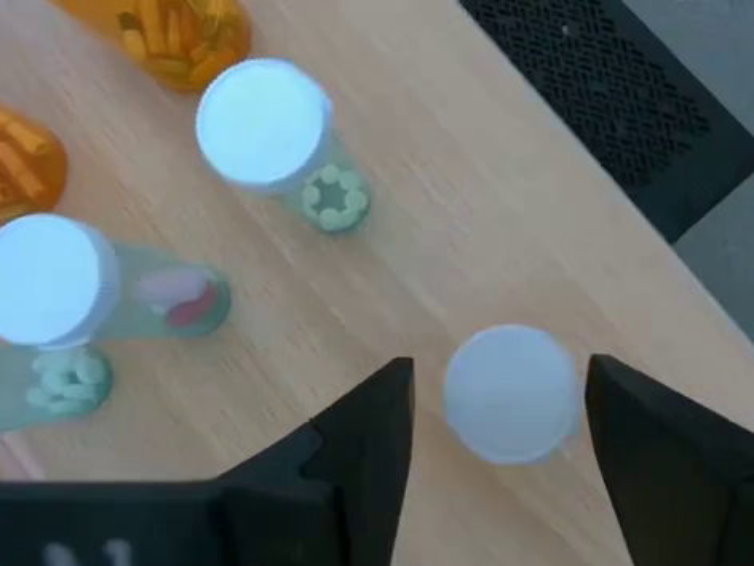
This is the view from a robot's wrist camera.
**Question:** Ranked by vertical place in the image, with rank 1 nearest the top edge, which of the white round cap at (513,398) or the small orange bottle at (2,159) has the lower-numbered rank?
**Answer:** the small orange bottle

**Question:** If a crop box centered on the small orange bottle at (2,159) were slid until it was centered on the white round cap at (513,398), would it slide left or right?
**Answer:** right

**Question:** In a Cartesian frame with y pointing up over the image, would subtracting the y of the white round cap at (513,398) from the y of the small orange bottle at (2,159) give a positive or negative number?
**Answer:** positive

**Question:** To wedge a folded napkin into the gap between the white round cap at (513,398) and the small orange bottle at (2,159), which side of the white round cap at (513,398) should it go against, from the camera's view: left or right?
**Answer:** left

